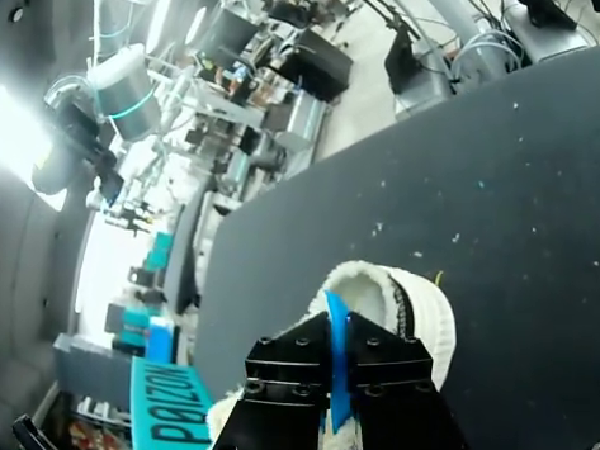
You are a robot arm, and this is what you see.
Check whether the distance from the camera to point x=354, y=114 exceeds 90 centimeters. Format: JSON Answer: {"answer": true}
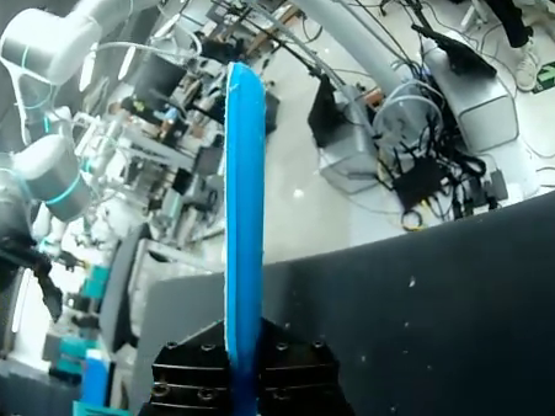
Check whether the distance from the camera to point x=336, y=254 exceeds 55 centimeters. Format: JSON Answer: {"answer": false}
